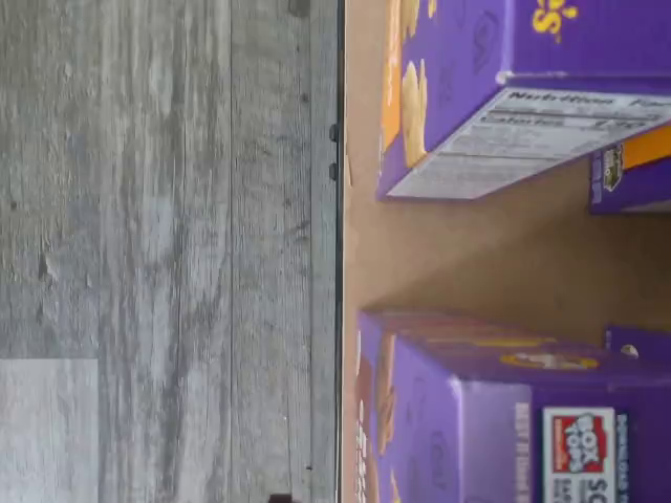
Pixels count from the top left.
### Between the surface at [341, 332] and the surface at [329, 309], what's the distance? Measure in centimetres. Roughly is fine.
6 centimetres

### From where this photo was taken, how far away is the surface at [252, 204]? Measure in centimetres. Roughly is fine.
38 centimetres

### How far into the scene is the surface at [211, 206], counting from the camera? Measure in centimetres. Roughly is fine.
37 centimetres

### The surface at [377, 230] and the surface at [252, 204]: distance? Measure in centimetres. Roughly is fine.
10 centimetres

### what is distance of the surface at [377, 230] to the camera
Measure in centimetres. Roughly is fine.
31 centimetres

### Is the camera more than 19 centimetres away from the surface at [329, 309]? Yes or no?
Yes

